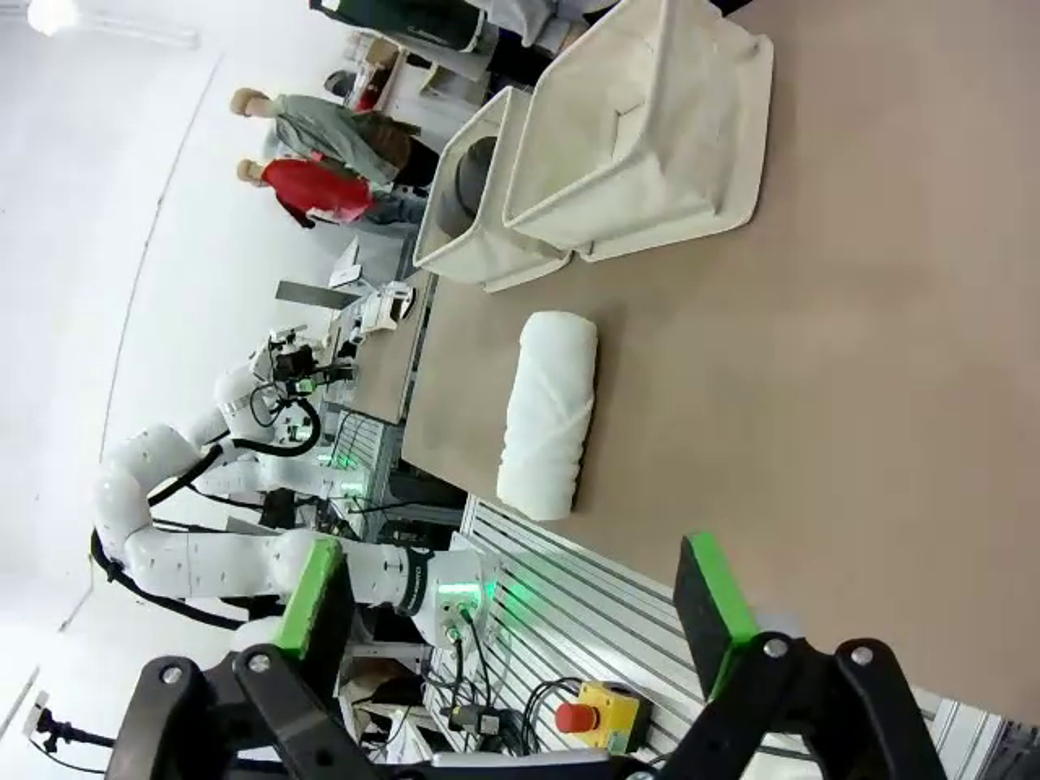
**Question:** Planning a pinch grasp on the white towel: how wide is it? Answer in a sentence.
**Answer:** The estimated width of the white towel is 0.086 m.

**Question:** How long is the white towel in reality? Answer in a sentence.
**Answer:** Taking its longest dimension, the white towel measures about 0.213 m.

